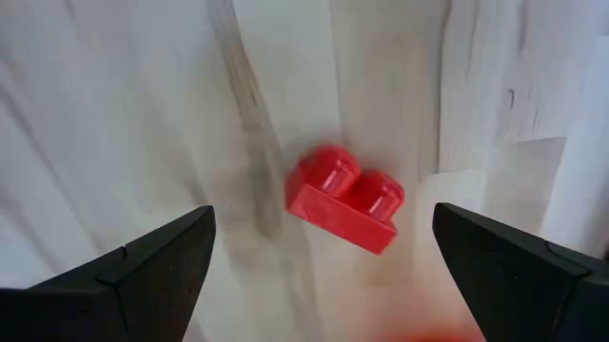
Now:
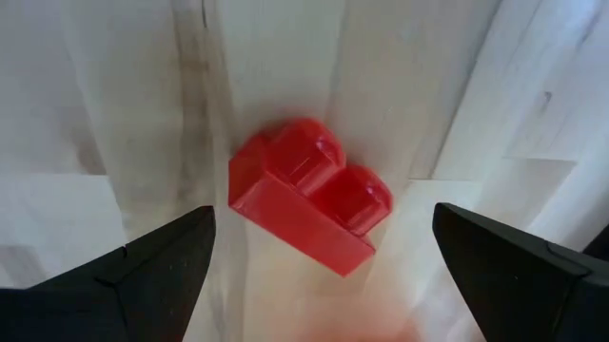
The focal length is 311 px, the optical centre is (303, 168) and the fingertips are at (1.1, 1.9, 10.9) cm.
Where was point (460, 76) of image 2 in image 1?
[433, 89]
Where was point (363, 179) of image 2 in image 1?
[377, 180]
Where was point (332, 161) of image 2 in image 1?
[347, 170]
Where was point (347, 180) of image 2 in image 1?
[364, 181]
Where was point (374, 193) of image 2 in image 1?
[387, 190]
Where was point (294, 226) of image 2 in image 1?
[331, 218]
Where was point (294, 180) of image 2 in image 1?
[326, 189]
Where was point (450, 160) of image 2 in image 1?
[449, 155]
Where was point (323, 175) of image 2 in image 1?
[345, 182]
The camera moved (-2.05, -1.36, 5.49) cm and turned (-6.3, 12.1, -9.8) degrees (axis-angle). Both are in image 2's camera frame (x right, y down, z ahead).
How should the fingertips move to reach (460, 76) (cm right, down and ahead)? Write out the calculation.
Match in image 1: (433, 89)
Lens distortion: small
Without the rotation = (433, 89) rotated by (6.3, -12.1, 9.8) degrees = (378, 75)
Disparity in x = 378 - 460 = -82 px
Pixels from centre = 378 - 303 = 75 px
Depth = (focal length · move right - pixels from centre · move ahead) / disparity = (311 · (-2.05) - 75 · 5.49) / (-82) = (-637.55 - 411.75) / (-82) = -1049.3 / (-82) = 12.8 cm
Right of the camera = (x - centre x) · depth / focal length = (460 - 303) · 12.8 / 311 = 6.5 cm
Down from the camera = (y - centre y) · depth / focal length = (76 - 168) · 12.8 / 311 = -3.8 cm
Offset = (right, down, depth) - fingertips = (6.5, -3.8, 12.8) - (1.1, 1.9, 10.9) = (5.4, -5.7, 1.9) cm
Between the fingers? no
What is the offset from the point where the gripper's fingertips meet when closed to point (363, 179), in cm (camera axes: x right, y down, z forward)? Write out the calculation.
Match in image 1: (377, 180)
Lens distortion: small
Without the rotation = (377, 180) rotated by (6.3, -12.1, 9.8) degrees = (310, 153)
Disparity in x = 310 - 363 = -53 px
Pixels from centre = 310 - 303 = 7 px
Depth = (focal length · move right - pixels from centre · move ahead) / disparity = (311 · (-2.05) - 7 · 5.49) / (-53) = (-637.55 - 38.43) / (-53) = -675.98 / (-53) = 12.8 cm
Right of the camera = (x - centre x) · depth / focal length = (363 - 303) · 12.8 / 311 = 2.5 cm
Down from the camera = (y - centre y) · depth / focal length = (179 - 168) · 12.8 / 311 = 0.5 cm
Offset = (right, down, depth) - fingertips = (2.5, 0.5, 12.8) - (1.1, 1.9, 10.9) = (1.4, -1.4, 1.9) cm
Between the fingers? no
